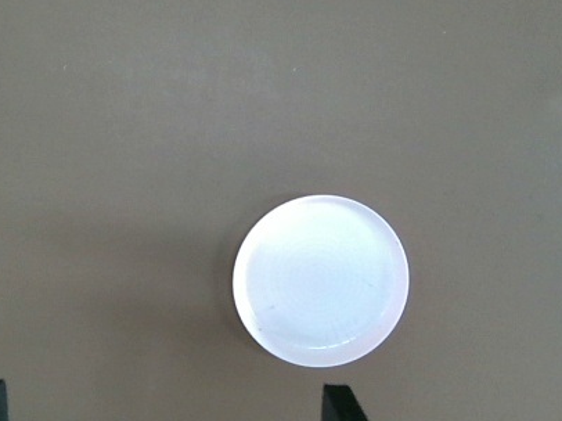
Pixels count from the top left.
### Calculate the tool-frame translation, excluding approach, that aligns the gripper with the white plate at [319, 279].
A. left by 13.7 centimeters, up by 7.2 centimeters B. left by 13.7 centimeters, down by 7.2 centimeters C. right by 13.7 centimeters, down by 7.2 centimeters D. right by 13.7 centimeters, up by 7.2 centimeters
C

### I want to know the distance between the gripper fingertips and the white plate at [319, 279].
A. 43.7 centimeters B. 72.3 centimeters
A

